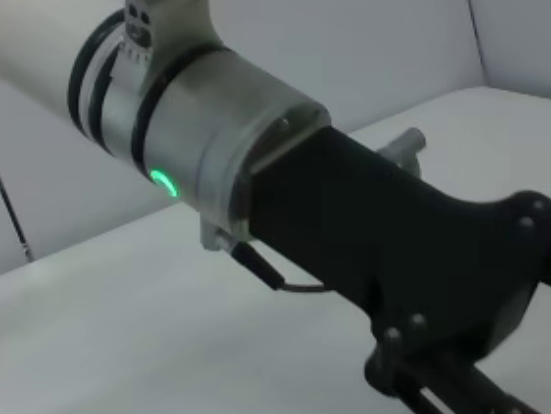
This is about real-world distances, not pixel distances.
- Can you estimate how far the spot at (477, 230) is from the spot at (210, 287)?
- 15.0 in.
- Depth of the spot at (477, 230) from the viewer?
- 14.5 in.
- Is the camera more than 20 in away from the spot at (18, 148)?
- Yes.
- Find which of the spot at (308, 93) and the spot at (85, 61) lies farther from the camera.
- The spot at (308, 93).
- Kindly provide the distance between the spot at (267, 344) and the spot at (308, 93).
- 13.6 in.
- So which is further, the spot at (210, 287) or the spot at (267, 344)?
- The spot at (210, 287).
